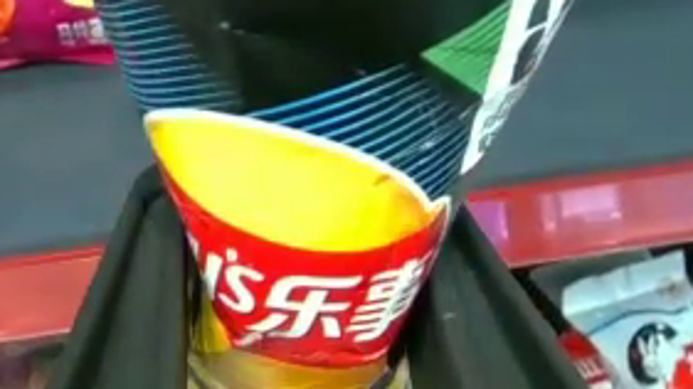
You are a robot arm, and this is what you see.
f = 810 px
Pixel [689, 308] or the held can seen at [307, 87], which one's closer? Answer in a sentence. It's the held can seen at [307, 87].
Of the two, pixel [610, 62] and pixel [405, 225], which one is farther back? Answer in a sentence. The more distant is pixel [610, 62].
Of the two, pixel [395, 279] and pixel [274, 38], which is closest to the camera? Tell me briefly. Closer: pixel [274, 38]
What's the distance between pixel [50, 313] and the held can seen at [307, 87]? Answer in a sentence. The distance is about 0.331 m.
